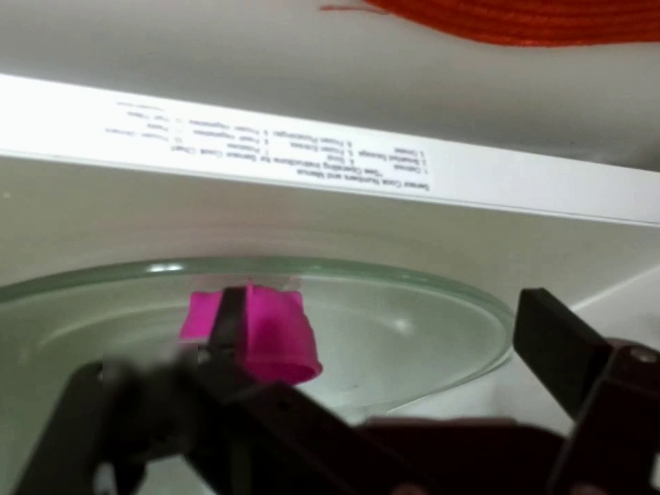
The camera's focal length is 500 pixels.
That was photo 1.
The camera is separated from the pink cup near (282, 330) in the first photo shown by 19.1cm.
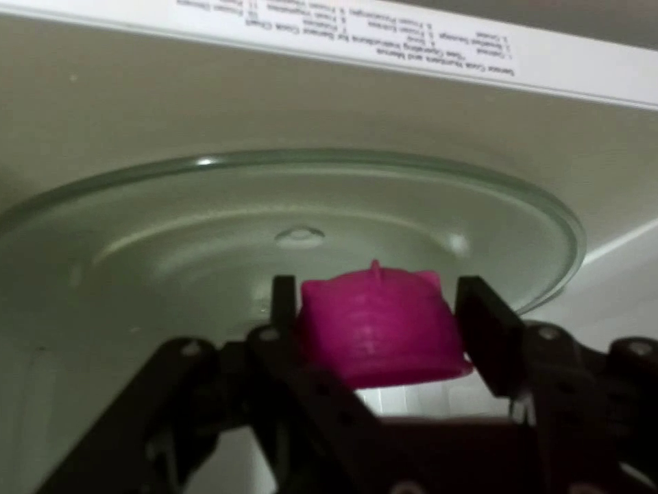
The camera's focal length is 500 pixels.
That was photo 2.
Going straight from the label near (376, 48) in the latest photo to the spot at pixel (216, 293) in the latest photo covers 19.3cm.
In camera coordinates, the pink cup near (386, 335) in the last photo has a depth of 14.1cm.
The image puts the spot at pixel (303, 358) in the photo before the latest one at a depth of 19.1cm.
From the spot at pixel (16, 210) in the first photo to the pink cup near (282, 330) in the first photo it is 10.6cm.
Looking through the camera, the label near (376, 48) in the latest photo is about 17.3cm away.
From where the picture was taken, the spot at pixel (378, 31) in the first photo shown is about 19.4cm away.
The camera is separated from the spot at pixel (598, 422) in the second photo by 9.1cm.
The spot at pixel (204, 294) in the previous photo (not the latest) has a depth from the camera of 20.4cm.
